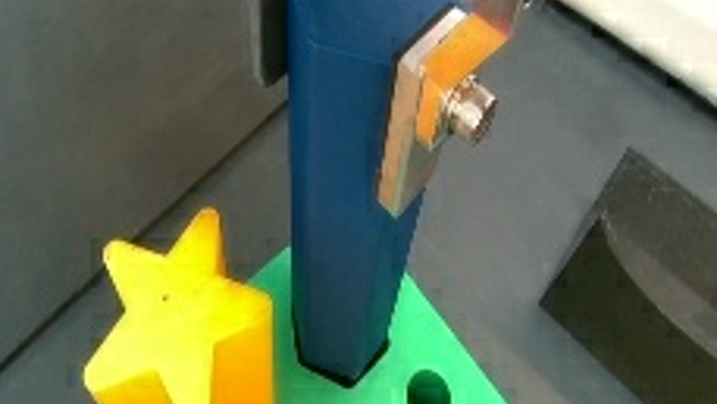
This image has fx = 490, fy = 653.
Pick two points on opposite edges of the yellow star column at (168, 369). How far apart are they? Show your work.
Physical span ≈ 5.9 cm
Opposite edges: (85, 372), (273, 366)
Apparent span = √((273 - 85)² + (372 - 366)²) = 188 px
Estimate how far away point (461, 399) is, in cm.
24.0
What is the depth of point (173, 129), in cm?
33.0
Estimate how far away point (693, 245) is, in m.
0.323
